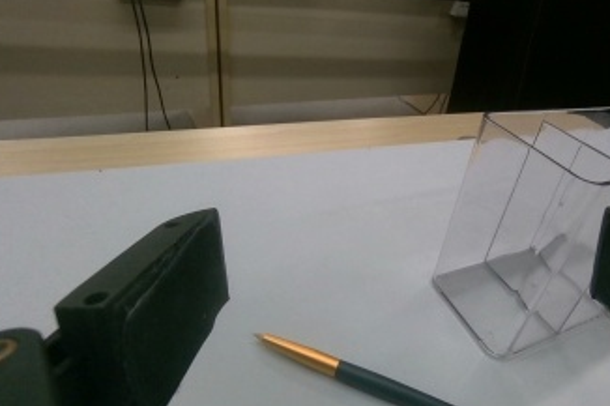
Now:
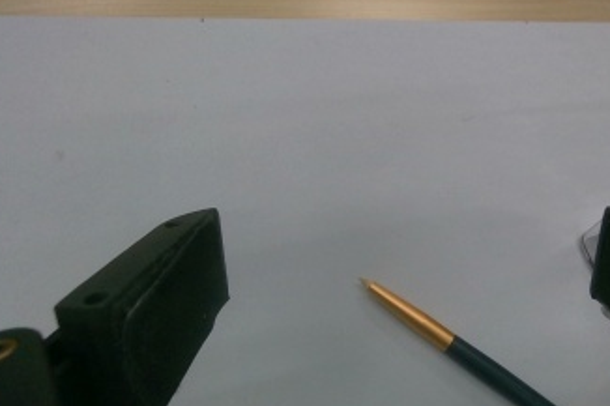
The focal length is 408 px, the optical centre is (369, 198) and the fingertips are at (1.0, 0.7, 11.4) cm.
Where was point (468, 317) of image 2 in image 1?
[351, 348]
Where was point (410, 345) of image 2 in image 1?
[304, 378]
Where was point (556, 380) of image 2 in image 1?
[432, 381]
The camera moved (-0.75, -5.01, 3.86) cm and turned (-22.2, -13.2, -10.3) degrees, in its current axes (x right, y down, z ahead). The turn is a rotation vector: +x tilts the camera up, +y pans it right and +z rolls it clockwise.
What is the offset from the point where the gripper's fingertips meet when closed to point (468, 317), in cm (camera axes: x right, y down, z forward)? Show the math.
In image 1: (351, 348)
Lens distortion: small
Corrected for the turn = (351, 348) rotated by (22.2, 13.2, 10.3) degrees = (433, 188)
Shift in y = 188 - 317 = -129 px
Pixels from centre = 188 - 198 = -10 px
Depth = (focal length * move down - pixels from centre * move ahead) / shift = (408 * (-5.01) - (-10) * 3.86) / (-129) = (-2044.08 - (-38.6)) / (-129) = -2005.48 / (-129) = 15.5 cm
Right of the camera = (x - centre x) * depth / focal length = (468 - 369) * 15.5 / 408 = 3.8 cm
Down from the camera = (y - centre y) * depth / focal length = (317 - 198) * 15.5 / 408 = 4.5 cm
Offset = (right, down, depth) - fingertips = (3.8, 4.5, 15.5) - (1.0, 0.7, 11.4) = (2.8, 3.8, 4.1) cm
Is that point where the fingertips would close? no
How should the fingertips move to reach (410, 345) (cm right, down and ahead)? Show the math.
In image 1: (304, 378)
Lens distortion: small
Corrected for the turn = (304, 378) rotated by (22.2, 13.2, 10.3) degrees = (386, 204)
Shift in y = 204 - 345 = -141 px
Pixels from centre = 204 - 198 = 6 px
Depth = (focal length * move down - pixels from centre * move ahead) / shift = (408 * (-5.01) - 6 * 3.86) / (-141) = (-2044.08 - 23.16) / (-141) = -2067.24 / (-141) = 14.7 cm
Right of the camera = (x - centre x) * depth / focal length = (410 - 369) * 14.7 / 408 = 1.5 cm
Down from the camera = (y - centre y) * depth / focal length = (345 - 198) * 14.7 / 408 = 5.3 cm
Offset = (right, down, depth) - fingertips = (1.5, 5.3, 14.7) - (1.0, 0.7, 11.4) = (0.5, 4.6, 3.3) cm
Is that point where the fingertips would close? no
